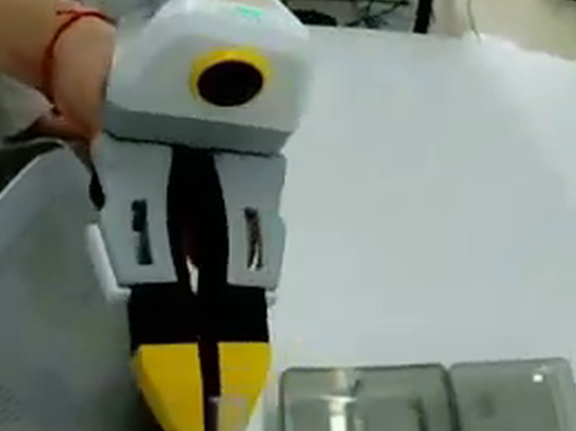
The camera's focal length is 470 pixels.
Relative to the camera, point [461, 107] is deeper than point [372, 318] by 23.4 cm.
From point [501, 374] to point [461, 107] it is 40.6 cm.
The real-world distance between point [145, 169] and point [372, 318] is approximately 25.7 cm.
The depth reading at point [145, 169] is 17.2 cm.
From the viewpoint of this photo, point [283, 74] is 15.4 cm away.
